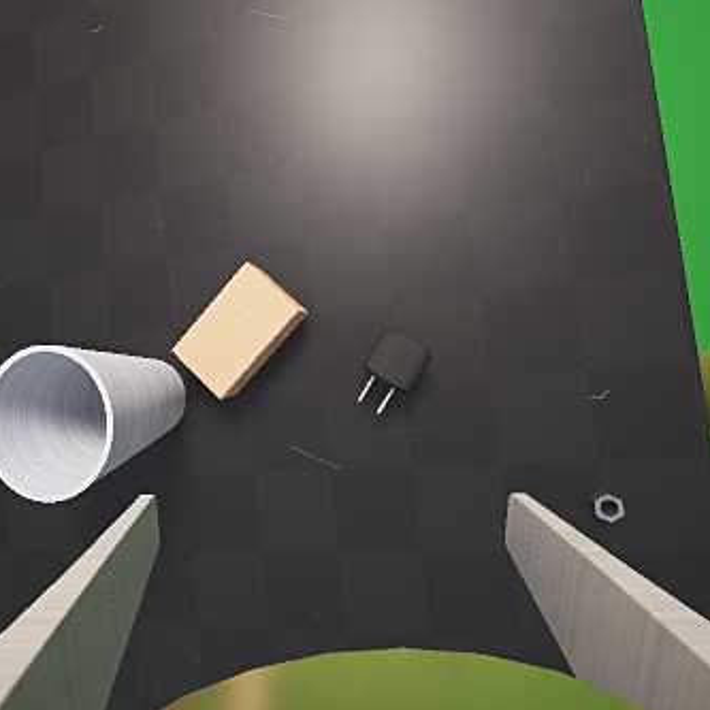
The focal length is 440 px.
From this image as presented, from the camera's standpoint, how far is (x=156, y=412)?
237 mm

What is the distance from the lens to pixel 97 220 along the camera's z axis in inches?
11.20

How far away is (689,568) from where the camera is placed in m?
0.27

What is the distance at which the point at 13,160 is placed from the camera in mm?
287

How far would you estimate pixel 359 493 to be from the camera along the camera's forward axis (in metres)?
0.28

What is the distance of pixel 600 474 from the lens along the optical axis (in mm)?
270

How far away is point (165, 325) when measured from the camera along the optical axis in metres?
0.28

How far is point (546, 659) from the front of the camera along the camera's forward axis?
0.907 feet

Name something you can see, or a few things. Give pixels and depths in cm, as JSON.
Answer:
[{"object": "box", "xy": [239, 331], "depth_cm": 25.1}, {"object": "nut", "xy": [608, 514], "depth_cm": 26.7}, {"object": "charger", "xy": [395, 363], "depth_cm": 25.1}, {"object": "cup", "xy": [67, 416], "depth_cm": 24.1}]
